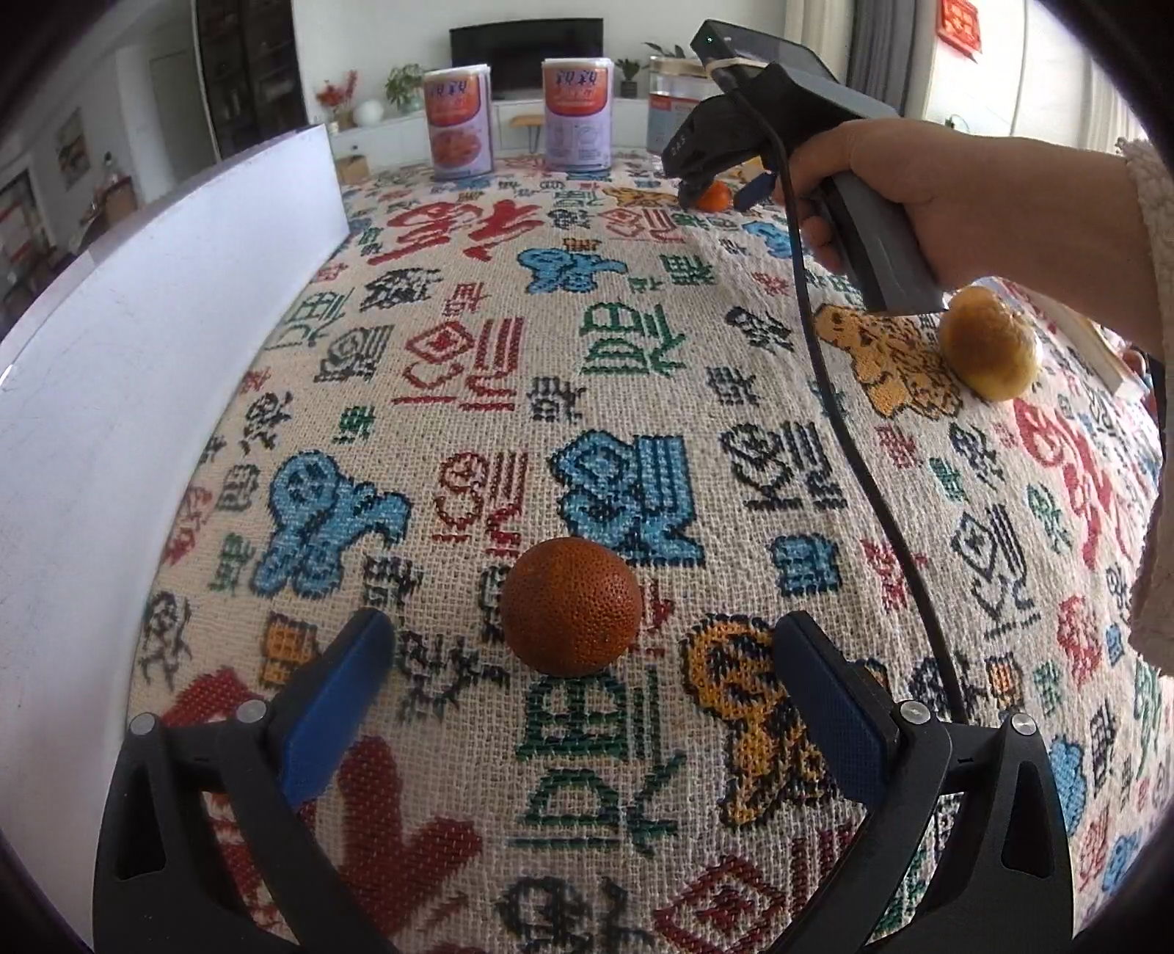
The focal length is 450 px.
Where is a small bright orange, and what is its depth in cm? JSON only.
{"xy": [572, 607], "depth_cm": 9.0}
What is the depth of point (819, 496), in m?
0.138
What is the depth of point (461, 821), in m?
0.083
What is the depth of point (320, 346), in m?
0.192
